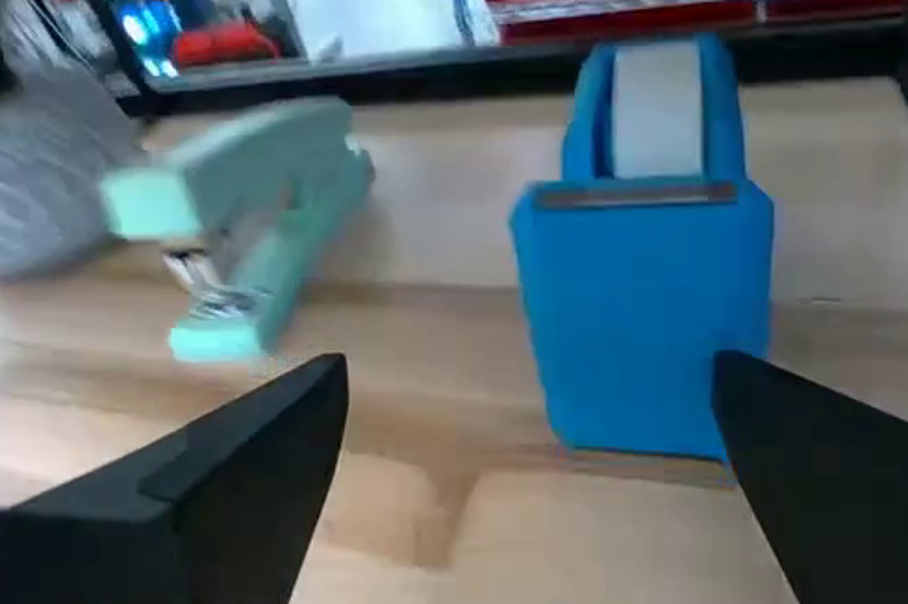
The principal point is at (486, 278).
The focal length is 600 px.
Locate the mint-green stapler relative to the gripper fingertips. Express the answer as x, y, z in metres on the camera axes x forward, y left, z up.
(0.078, 0.085, 0.042)
